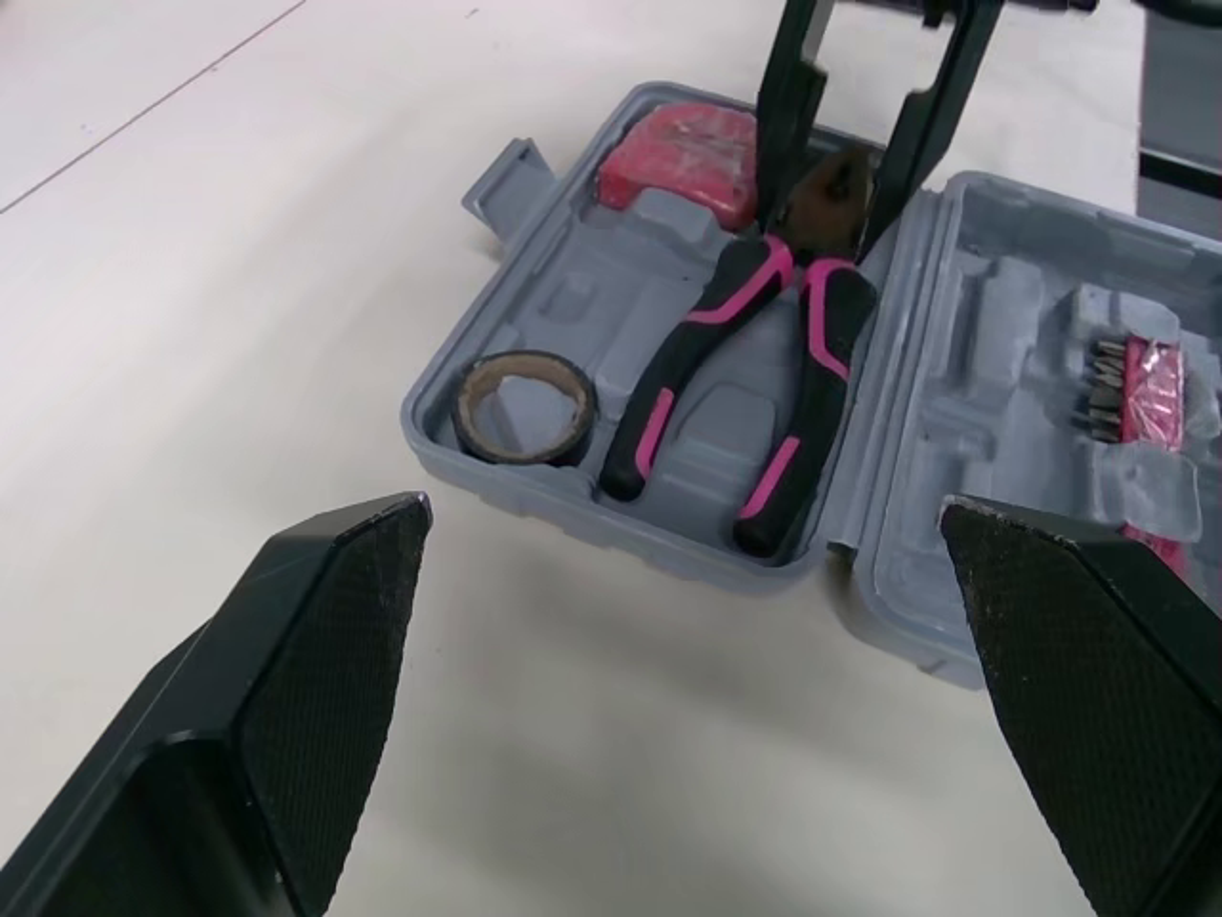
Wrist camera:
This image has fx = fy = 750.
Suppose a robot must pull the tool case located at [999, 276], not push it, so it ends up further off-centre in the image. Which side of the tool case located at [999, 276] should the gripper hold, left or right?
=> right
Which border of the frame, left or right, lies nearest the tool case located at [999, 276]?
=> right
